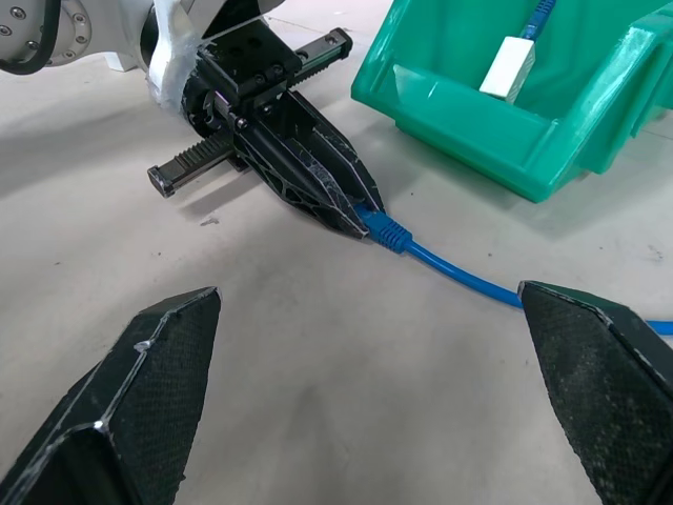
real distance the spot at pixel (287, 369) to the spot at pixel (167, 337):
66 mm
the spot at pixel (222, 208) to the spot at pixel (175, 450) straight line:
130 mm
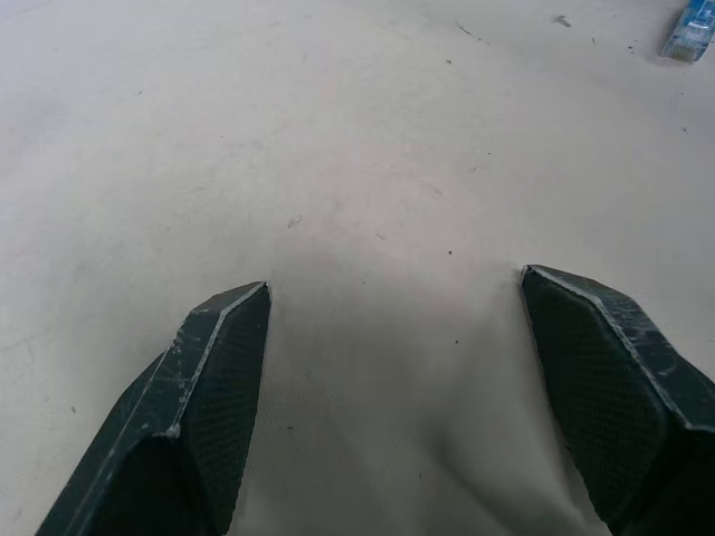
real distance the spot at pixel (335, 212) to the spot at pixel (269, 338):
38 mm
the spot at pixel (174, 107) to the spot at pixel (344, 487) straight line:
121 mm
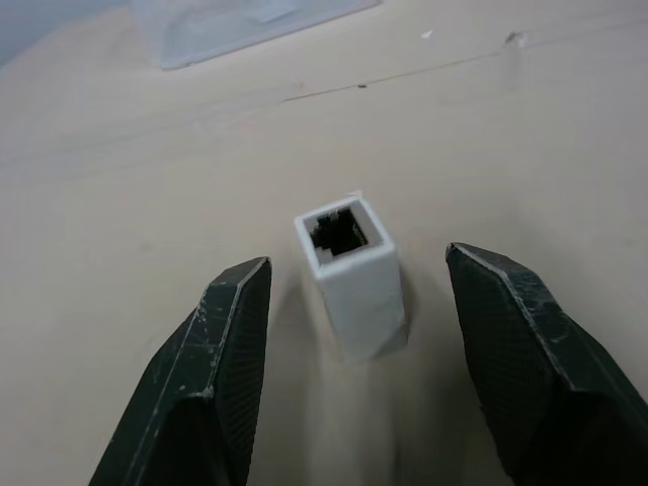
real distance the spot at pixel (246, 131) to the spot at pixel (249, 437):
158 mm
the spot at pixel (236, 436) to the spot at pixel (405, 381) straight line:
46 mm
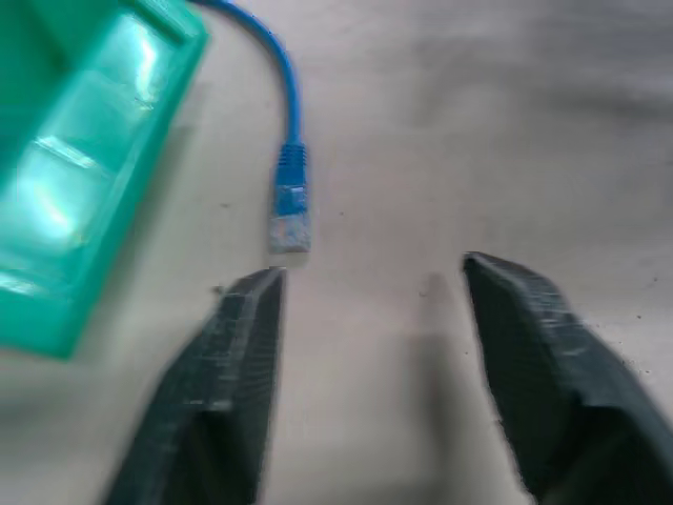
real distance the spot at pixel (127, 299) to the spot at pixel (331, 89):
102 mm
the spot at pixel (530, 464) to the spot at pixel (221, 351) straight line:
56 mm
